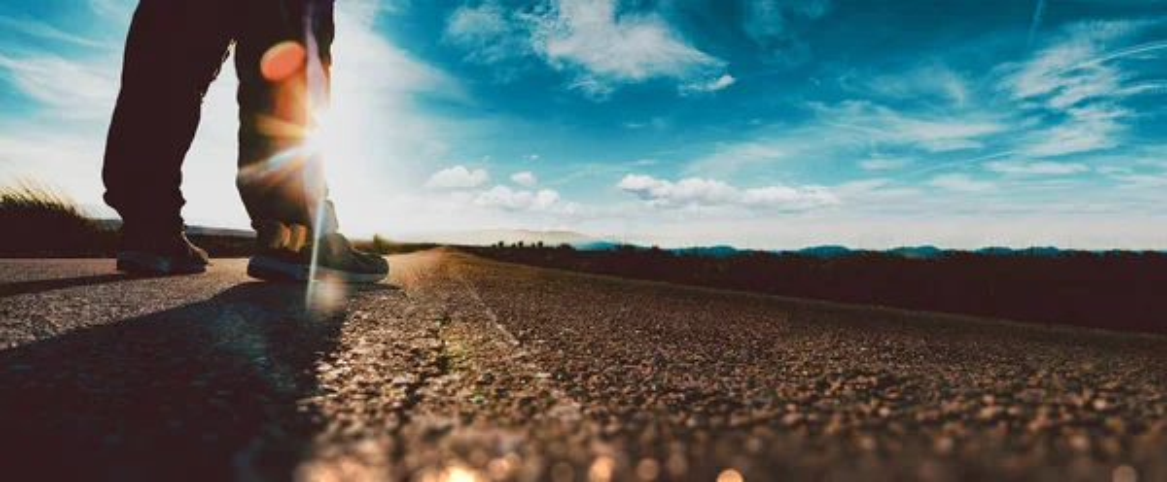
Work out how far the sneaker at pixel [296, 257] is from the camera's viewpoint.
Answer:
1.45 meters
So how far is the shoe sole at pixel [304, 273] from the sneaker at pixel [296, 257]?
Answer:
0.04 meters
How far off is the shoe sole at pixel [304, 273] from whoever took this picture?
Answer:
1.44 meters
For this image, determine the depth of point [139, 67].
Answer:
1.51 meters
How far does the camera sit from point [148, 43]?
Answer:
1.49 meters
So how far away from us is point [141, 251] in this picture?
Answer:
1.62 meters
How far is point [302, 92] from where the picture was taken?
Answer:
1.46 meters
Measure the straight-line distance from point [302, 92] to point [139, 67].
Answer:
0.38 meters
